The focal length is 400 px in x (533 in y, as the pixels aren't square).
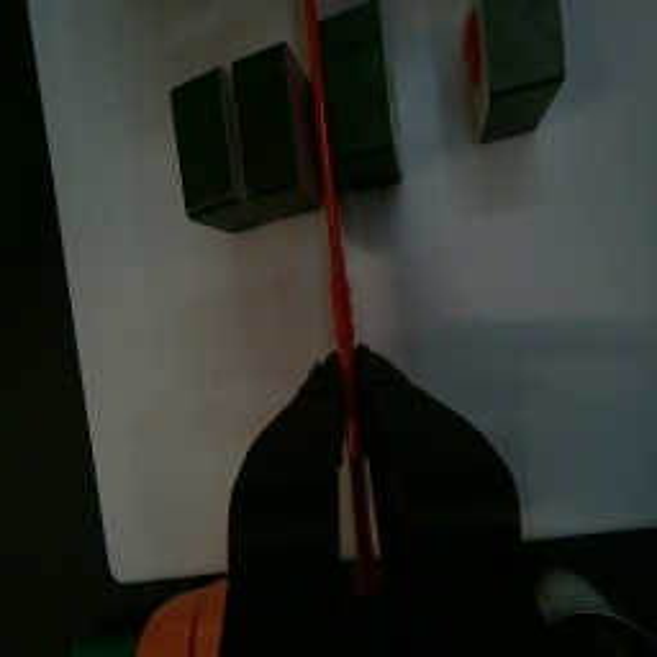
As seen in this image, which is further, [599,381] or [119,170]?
[119,170]

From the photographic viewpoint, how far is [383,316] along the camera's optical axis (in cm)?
17.2

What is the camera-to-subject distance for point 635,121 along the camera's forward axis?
146 mm

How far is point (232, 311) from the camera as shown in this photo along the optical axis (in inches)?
7.47

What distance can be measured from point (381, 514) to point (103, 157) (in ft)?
0.62

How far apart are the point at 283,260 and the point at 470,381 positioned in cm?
9.0

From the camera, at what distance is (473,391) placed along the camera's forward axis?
0.542ft

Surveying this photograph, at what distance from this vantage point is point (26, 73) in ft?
0.69

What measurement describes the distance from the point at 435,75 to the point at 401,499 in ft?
0.44

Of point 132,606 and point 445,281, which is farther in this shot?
point 132,606

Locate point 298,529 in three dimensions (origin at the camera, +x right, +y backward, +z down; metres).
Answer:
(-0.006, -0.071, 0.027)

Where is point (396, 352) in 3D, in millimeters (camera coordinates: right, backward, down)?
(28, -171, 8)

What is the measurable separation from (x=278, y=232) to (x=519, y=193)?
0.10 meters

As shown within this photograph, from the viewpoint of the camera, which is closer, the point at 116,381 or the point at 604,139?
the point at 604,139

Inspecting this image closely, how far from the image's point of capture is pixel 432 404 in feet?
0.32

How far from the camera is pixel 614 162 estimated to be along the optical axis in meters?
0.15

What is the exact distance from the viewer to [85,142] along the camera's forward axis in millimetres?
204

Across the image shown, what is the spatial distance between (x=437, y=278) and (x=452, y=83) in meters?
0.06

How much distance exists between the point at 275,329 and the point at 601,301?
0.437ft

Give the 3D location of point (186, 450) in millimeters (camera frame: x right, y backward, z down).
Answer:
(-72, -199, 45)

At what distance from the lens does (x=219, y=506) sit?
0.645 ft
